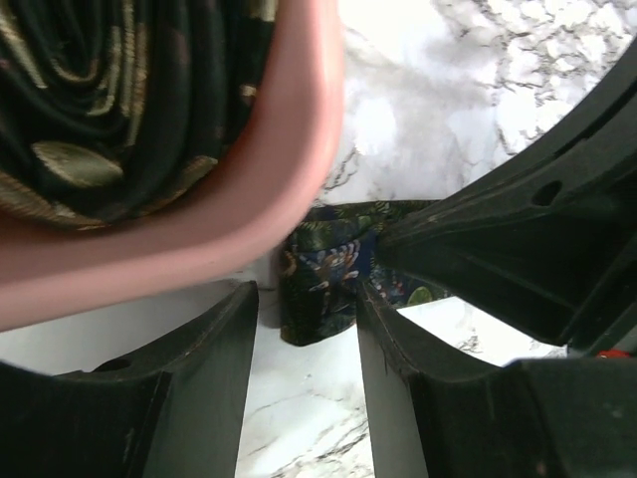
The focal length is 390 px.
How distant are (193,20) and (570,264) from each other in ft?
0.43

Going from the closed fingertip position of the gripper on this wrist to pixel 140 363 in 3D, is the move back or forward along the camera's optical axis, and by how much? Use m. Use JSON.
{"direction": "back", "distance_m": 0.074}

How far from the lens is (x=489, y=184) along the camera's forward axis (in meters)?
0.14

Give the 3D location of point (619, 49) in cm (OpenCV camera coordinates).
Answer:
(22.2, -14.4, 28.7)

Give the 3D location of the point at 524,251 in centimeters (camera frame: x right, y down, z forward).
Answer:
(7.0, 0.3, 13.5)

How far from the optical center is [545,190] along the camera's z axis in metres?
0.11

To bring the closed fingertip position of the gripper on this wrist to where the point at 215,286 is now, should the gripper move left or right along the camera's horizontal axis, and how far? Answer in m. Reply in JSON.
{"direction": "left", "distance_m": 0.034}

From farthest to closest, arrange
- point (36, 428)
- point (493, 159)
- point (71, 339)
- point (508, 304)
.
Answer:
1. point (493, 159)
2. point (508, 304)
3. point (71, 339)
4. point (36, 428)

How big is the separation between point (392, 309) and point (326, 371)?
8.8 centimetres

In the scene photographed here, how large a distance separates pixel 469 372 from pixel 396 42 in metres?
0.16

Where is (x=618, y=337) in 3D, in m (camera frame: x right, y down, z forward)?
(0.089, 0.028, 0.116)

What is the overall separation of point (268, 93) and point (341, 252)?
0.305ft

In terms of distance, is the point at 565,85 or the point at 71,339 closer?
the point at 71,339

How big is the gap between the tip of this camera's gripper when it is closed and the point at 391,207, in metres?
0.06

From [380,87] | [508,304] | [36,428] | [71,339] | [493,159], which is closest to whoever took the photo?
[36,428]

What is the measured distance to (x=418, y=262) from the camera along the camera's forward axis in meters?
0.16

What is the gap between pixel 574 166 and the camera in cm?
10.6

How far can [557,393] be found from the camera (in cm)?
3.1

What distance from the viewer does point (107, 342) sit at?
0.432ft

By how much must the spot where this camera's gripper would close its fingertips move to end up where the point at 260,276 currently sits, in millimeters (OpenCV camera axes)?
(-18, -5, 10)

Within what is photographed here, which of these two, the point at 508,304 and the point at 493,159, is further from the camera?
the point at 493,159

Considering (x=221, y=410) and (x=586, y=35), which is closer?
(x=221, y=410)

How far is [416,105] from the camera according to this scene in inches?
7.41

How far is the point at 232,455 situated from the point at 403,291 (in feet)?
0.37

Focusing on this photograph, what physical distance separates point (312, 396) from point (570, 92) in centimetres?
25.9

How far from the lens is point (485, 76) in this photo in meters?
0.21

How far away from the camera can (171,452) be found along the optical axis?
0.218ft
